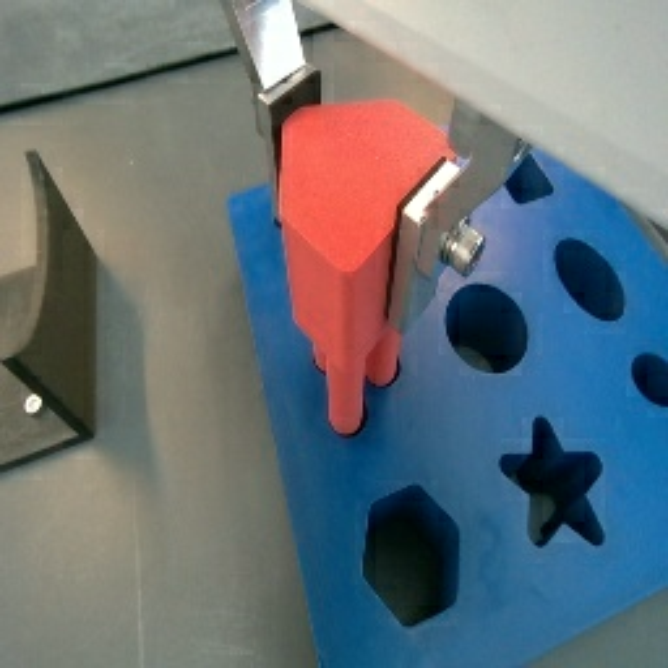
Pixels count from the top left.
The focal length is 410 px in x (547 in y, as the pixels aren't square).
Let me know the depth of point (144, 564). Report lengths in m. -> 0.221 m
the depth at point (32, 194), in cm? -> 34.7 cm
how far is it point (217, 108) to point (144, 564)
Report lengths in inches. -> 11.9 in
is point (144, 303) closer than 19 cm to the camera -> No
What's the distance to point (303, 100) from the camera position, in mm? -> 145 mm
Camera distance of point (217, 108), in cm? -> 38.5 cm
